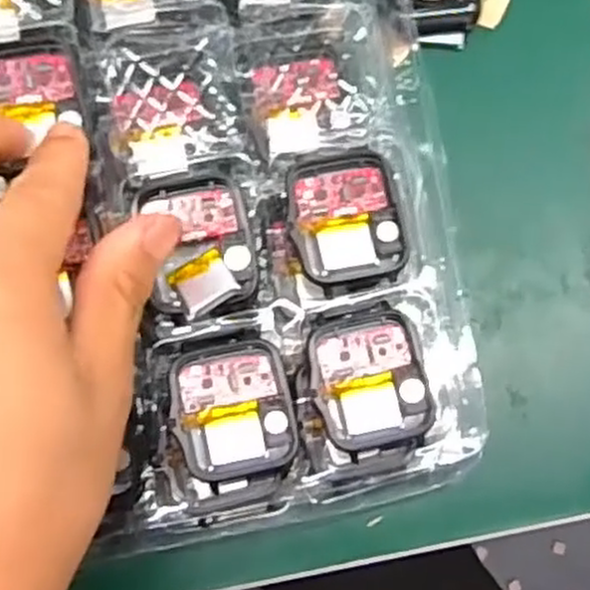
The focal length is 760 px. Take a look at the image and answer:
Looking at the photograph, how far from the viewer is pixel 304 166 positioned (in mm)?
264

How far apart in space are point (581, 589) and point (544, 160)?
862 millimetres

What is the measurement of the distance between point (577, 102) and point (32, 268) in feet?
0.703

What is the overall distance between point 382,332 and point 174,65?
11.8 cm

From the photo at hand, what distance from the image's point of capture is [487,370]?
28.2 cm

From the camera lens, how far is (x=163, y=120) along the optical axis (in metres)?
0.275

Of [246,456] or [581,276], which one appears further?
[581,276]

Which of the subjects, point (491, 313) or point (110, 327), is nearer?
point (110, 327)

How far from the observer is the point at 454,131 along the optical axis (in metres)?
0.300

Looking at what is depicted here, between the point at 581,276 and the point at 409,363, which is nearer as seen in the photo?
the point at 409,363

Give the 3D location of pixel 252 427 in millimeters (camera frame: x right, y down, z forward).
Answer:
(-14, 44, 251)

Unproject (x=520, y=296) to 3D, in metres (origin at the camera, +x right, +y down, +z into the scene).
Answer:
(0.088, 0.001, 0.288)

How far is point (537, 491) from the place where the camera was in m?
0.270

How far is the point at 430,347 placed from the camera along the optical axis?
249 millimetres

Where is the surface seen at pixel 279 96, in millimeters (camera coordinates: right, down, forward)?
(-5, -68, 276)

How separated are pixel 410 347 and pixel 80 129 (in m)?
0.131

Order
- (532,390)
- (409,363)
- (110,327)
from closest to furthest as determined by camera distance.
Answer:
(110,327)
(409,363)
(532,390)

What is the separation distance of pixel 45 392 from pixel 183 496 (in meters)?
0.073

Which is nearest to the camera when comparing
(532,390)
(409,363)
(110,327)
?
(110,327)

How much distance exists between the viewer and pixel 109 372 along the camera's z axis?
0.728 feet

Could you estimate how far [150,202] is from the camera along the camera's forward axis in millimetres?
258

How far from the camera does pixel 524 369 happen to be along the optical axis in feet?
0.923
